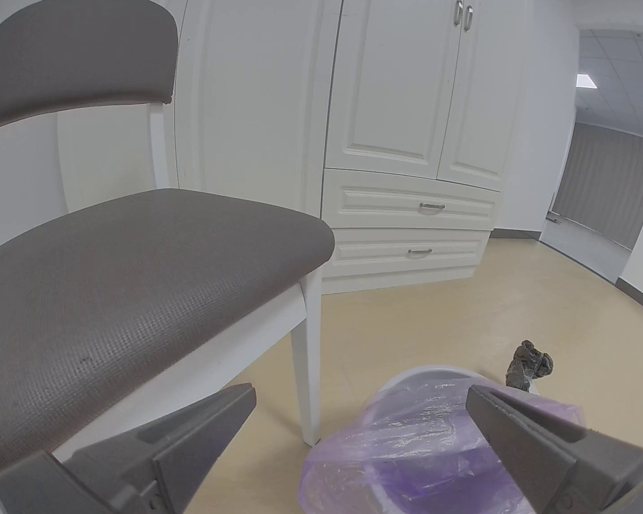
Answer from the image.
What's the camera's distance to the surface at (418, 184)? Tell me briefly.
Depth: 28.1 in.
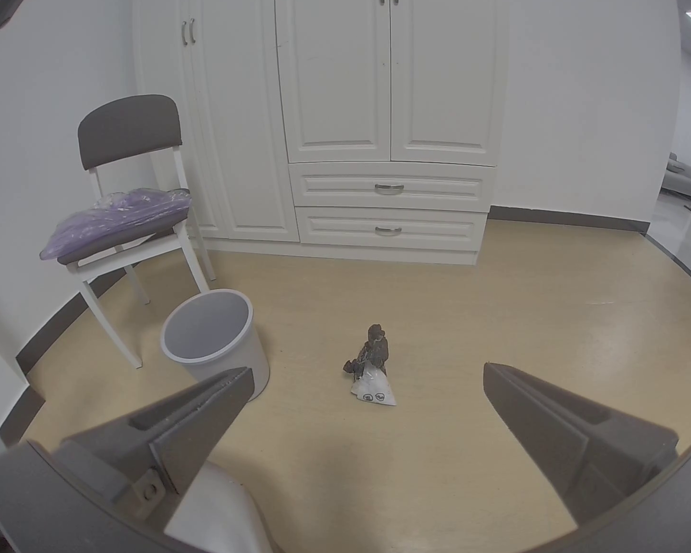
What's the camera's distance to the surface at (556, 137)? Tell me briefly.
Depth: 39.0 in.
